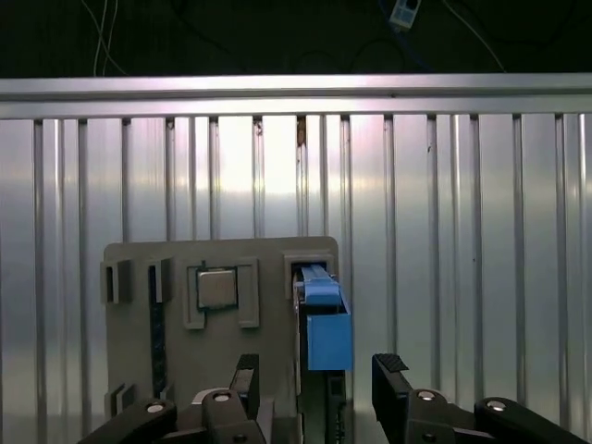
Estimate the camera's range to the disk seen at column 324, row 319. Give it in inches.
About 6.8 inches from the camera.

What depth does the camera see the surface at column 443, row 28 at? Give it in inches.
It's about 47.3 inches away.

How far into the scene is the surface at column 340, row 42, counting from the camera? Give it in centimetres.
Maybe 119.2 centimetres.

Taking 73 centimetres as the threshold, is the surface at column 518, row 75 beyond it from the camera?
no

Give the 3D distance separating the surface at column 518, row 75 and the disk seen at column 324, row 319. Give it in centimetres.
The distance is about 31.1 centimetres.

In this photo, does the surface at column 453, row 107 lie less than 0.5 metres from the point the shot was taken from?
yes

